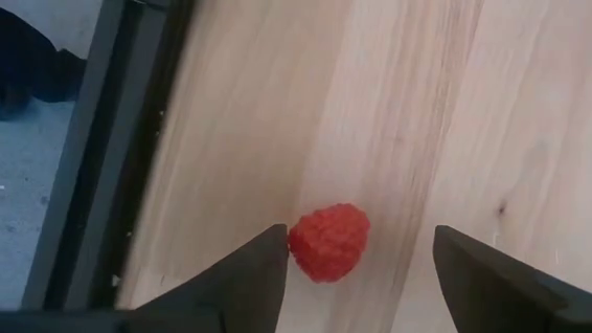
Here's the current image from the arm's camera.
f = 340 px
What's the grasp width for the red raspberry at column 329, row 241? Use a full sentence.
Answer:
The real-world width of the red raspberry at column 329, row 241 is close to 2.8 centimetres.
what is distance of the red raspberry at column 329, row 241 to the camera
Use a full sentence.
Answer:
The red raspberry at column 329, row 241 appears at a camera distance of 10.8 centimetres.
